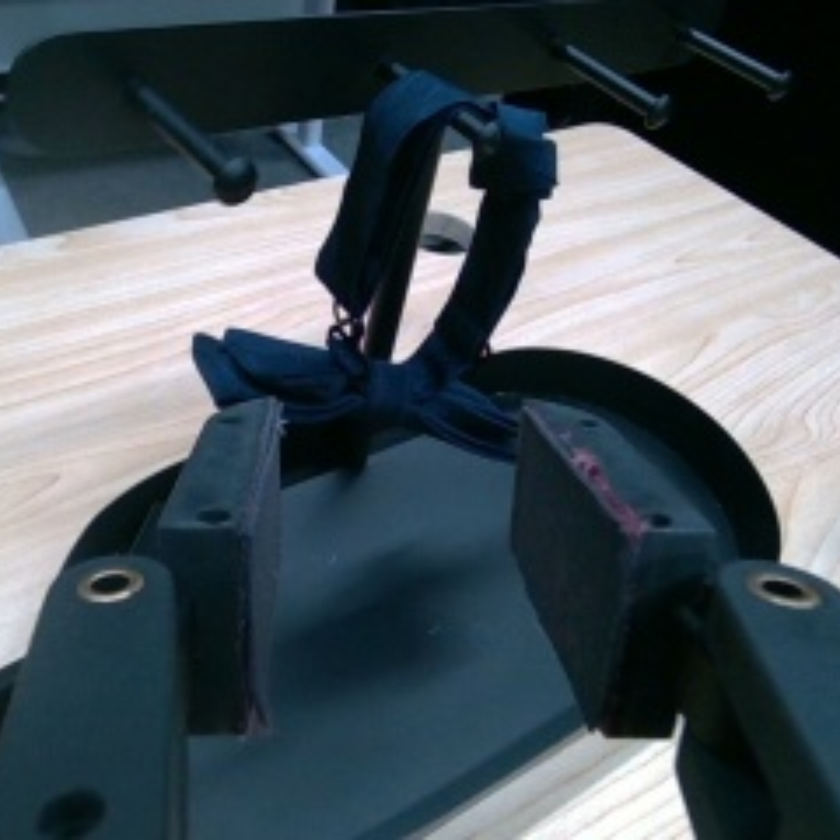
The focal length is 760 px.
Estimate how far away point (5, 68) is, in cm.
148.3
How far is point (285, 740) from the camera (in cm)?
25.4
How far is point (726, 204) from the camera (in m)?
0.555
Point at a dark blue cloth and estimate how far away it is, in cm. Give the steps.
Pixel: (327, 383)
Endpoints: (350, 414), (409, 76)
Span in the image = sqrt((409 - 350)**2 + (414 - 76)**2) = 343 px
Real span ~ 9.6 cm
Distance from the camera = focal length * real span / span in the image = 760 * 9.6 / 343 = 21.3 cm
